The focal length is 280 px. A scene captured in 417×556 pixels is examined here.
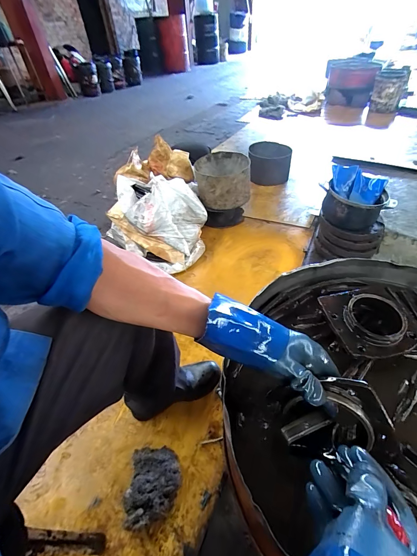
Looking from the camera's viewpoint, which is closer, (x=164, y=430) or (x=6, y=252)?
(x=6, y=252)

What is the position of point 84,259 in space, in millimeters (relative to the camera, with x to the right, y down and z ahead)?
(-151, -22, 354)

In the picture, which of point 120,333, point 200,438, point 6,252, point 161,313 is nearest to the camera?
point 6,252

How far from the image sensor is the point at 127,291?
38.8cm

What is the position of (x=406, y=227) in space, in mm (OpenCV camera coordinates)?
(1020, -259, 1375)

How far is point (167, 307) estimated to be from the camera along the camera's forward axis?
0.39 m

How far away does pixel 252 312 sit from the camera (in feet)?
1.30

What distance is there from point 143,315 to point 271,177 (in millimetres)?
1648

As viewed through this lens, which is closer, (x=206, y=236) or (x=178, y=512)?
(x=178, y=512)

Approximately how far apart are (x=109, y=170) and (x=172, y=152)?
2.903 ft

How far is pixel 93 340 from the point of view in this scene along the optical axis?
0.42 m

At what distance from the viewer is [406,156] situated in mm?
2051

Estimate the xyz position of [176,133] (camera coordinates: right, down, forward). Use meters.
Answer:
(-0.292, -1.341, 2.646)

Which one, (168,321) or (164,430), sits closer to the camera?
(168,321)

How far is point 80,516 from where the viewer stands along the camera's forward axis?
66.3 cm

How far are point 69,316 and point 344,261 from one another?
1.856 feet

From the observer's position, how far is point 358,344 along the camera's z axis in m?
0.49

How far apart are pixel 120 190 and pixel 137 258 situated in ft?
3.17

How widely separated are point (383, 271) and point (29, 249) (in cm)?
67.0

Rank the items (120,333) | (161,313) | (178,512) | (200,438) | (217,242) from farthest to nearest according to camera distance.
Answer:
(217,242)
(200,438)
(178,512)
(120,333)
(161,313)

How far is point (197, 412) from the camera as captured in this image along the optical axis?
822 millimetres

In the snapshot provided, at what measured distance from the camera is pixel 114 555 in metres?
0.61

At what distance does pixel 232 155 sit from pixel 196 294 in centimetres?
129.5
